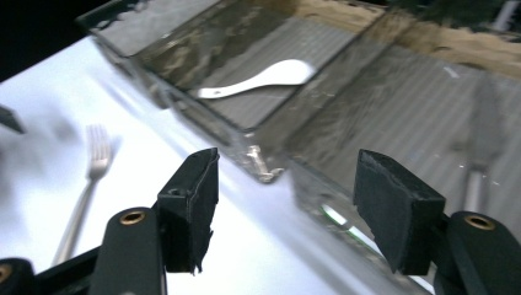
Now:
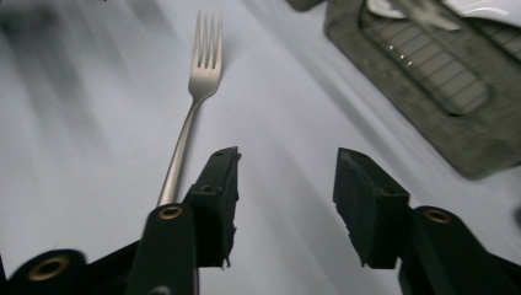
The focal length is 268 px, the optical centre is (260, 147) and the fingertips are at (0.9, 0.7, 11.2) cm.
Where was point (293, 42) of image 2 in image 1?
[158, 129]
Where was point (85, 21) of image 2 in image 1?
[18, 147]
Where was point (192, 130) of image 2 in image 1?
[87, 203]
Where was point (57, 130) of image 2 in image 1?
out of view
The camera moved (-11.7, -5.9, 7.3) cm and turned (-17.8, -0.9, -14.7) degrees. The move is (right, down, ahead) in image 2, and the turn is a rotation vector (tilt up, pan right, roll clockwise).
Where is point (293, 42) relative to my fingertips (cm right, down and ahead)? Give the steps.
In image 1: (158, 129)
Lens distortion: small
Without the rotation = (158, 129) rotated by (17.8, 0.9, 14.7) degrees = (174, 14)
Disparity in x = 174 - 293 = -119 px
Pixels from centre = 174 - 260 = -86 px
Depth = (focal length * move right - pixels from centre * move ahead) / disparity = (268 * (-11.7) - (-86) * 7.3) / (-119) = (-3135.6 - (-627.8)) / (-119) = -2507.8 / (-119) = 21.1 cm
Right of the camera = (x - centre x) * depth / focal length = (293 - 260) * 21.1 / 268 = 2.6 cm
Down from the camera = (y - centre y) * depth / focal length = (42 - 147) * 21.1 / 268 = -8.3 cm
From the fingertips = (right, down, depth) - fingertips = (2.6, -8.3, 21.1) - (0.9, 0.7, 11.2) = (1.7, -9.0, 9.9) cm
If I closed now, would that point be between the fingertips? no
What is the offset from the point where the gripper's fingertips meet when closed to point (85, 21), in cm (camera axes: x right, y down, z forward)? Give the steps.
In image 1: (18, 147)
Lens distortion: small
Without the rotation = (18, 147) rotated by (17.8, 0.9, 14.7) degrees = (24, -5)
Disparity in x = 24 - 85 = -61 px
Pixels from centre = 24 - 260 = -236 px
Depth = (focal length * move right - pixels from centre * move ahead) / disparity = (268 * (-11.7) - (-236) * 7.3) / (-61) = (-3135.6 - (-1722.8)) / (-61) = -1412.8 / (-61) = 23.2 cm
Right of the camera ~ -15.3 cm
Down from the camera ~ -11.1 cm
From the fingertips = (right, down, depth) - fingertips = (-15.3, -11.1, 23.2) - (0.9, 0.7, 11.2) = (-16.2, -11.8, 12.0) cm
If I closed now, would that point be between the fingertips? no
